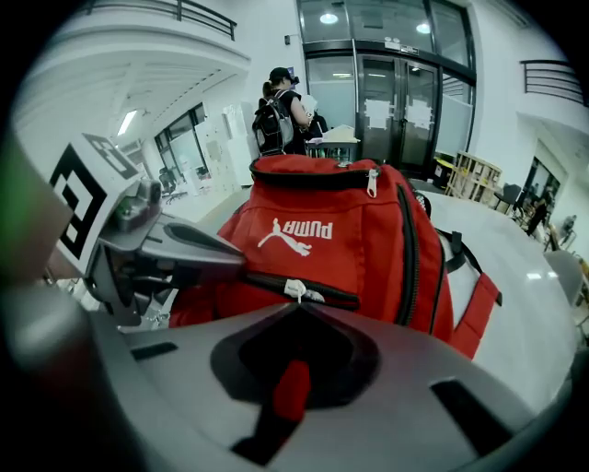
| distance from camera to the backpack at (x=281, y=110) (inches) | 30.9 |
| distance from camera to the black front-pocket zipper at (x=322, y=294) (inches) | 4.9 |
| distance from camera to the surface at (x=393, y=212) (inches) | 4.9 |
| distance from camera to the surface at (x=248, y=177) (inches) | 105.1 |
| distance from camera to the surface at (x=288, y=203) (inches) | 7.6 |
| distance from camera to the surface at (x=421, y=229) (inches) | 5.6 |
